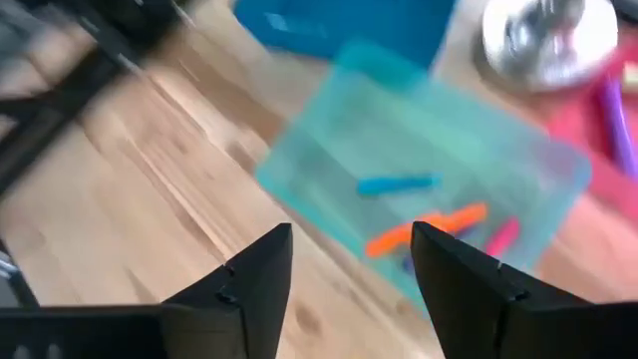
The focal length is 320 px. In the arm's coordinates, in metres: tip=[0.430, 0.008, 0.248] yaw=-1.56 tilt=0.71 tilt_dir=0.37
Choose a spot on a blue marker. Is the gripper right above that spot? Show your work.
Blue marker: at (375, 185)
Where the gripper would land: (403, 264)
Error right in the picture ≈ -0.025 m
Error up in the picture ≈ 0.085 m
Picture right, in the arm's axes = (cos(yaw), sin(yaw)) = (cos(-1.56), sin(-1.56)) = (0.011, -1.000)
Picture up, in the arm's axes = (-sin(yaw), cos(yaw)) = (1.000, 0.011)
Move = error right × picture right + error up × picture up = -0.025 × (0.011, -1.000) + 0.085 × (1.000, 0.011) = (0.085, 0.026) m
New position = tip + move = (0.430, 0.008) + (0.085, 0.026) = (0.515, 0.034) m
Length of the move = √(0.085² + 0.026²) = 0.089 m
Lined up (within 0.02 m)? 0.089 ≥ 0.02, so no
